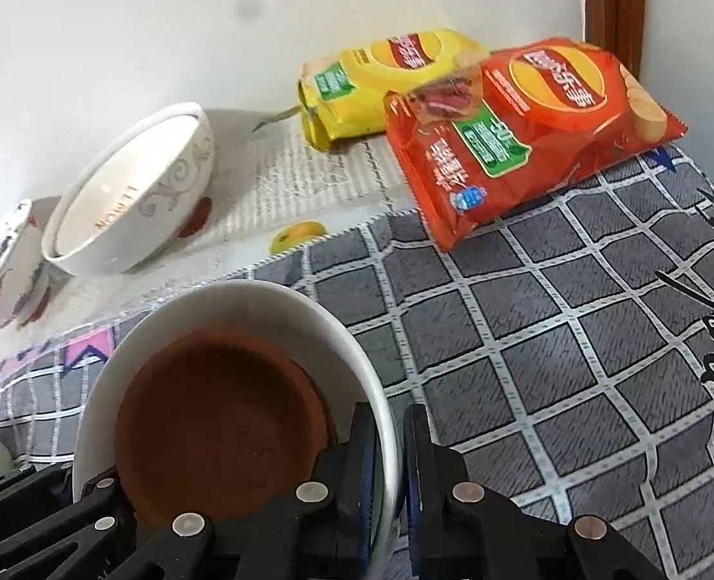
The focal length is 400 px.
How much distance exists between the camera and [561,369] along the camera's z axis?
0.537 feet

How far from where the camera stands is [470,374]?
0.178 metres

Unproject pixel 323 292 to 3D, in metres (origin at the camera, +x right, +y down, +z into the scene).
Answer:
(-0.019, 0.001, 0.229)

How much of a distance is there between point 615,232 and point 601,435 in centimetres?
12.8

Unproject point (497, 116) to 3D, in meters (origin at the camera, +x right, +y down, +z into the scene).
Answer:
(0.078, -0.101, 0.202)

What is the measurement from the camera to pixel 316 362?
0.402 ft

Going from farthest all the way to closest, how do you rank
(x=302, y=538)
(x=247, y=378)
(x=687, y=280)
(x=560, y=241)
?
(x=560, y=241), (x=687, y=280), (x=247, y=378), (x=302, y=538)

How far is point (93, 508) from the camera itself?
0.089 m

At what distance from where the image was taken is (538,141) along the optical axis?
19.2 cm

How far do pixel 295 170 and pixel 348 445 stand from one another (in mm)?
268

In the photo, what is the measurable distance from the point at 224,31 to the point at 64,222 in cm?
24.5

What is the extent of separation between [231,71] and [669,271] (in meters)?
0.415

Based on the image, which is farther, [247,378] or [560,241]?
[560,241]

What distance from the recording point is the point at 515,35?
0.361 meters

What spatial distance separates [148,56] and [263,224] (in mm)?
243

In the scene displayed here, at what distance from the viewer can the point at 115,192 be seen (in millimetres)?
364

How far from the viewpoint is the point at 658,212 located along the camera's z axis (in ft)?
0.634

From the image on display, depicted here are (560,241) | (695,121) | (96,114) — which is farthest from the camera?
(96,114)

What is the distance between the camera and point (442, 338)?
19.2 cm

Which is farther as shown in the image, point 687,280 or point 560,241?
point 560,241

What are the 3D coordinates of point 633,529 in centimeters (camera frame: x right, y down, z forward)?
(11.5, 10.0, 11.3)

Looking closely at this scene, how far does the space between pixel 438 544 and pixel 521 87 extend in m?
0.238
